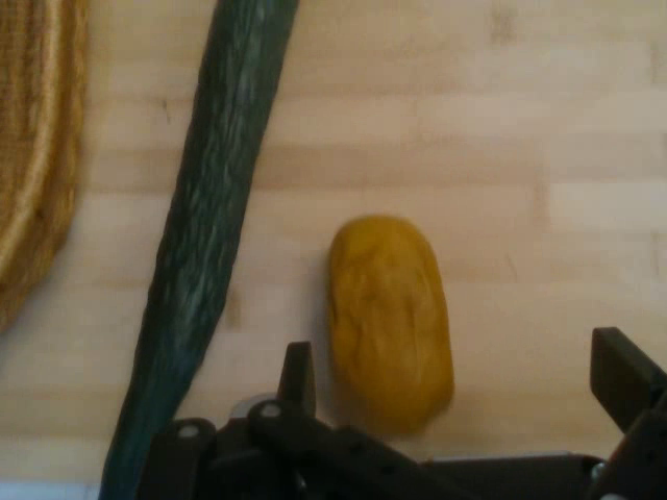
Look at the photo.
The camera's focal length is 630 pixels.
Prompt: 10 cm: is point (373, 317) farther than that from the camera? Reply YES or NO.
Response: YES.

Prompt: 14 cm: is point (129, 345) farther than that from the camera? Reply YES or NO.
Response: YES.

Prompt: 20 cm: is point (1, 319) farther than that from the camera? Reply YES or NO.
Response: YES.

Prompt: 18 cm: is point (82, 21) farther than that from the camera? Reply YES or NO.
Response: YES.

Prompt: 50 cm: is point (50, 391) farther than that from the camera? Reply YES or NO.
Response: NO.

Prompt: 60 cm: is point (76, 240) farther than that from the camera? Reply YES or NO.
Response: NO.

